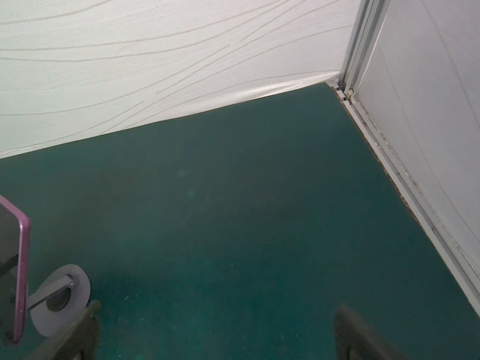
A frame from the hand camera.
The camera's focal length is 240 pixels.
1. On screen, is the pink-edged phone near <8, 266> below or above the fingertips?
above
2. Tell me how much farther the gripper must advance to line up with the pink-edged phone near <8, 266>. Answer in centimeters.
12.9 cm
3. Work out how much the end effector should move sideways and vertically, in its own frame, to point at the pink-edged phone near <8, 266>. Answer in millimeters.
218 mm to the left; 100 mm down
